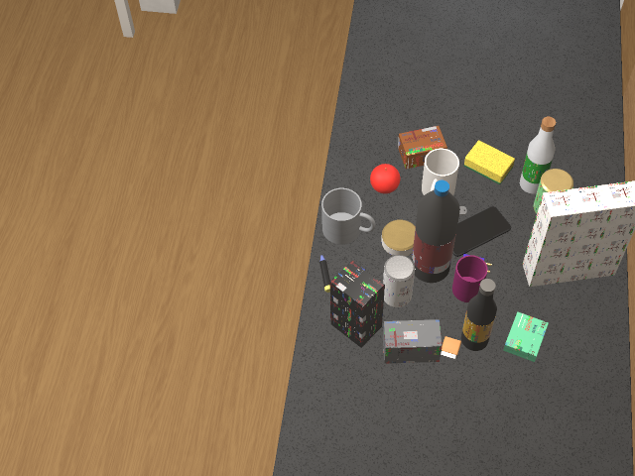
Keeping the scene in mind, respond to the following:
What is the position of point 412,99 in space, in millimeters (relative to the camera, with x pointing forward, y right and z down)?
(2560, 241, -352)

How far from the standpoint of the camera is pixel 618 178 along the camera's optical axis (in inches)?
94.98

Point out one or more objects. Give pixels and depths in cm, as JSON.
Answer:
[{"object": "box", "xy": [356, 303], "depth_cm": 203.8}, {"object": "bottle", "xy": [538, 157], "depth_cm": 227.9}]

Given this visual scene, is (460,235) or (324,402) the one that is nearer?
(324,402)

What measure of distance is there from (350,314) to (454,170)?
485 mm

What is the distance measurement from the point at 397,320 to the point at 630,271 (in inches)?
33.01

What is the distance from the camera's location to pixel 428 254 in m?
2.170

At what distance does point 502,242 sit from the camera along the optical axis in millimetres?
2321

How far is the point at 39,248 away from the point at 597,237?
1935mm

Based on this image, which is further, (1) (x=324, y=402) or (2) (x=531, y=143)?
(2) (x=531, y=143)

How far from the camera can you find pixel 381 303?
83.05 inches

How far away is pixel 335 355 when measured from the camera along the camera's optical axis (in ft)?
7.128

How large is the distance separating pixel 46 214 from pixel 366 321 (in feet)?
5.479

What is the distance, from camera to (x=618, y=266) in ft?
7.331

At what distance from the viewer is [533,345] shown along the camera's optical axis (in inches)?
84.43

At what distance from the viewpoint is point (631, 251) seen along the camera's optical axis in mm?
2728

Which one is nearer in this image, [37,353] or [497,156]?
[497,156]

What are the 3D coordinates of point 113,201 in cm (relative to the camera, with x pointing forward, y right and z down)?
(342.3, -69.3, -12.3)
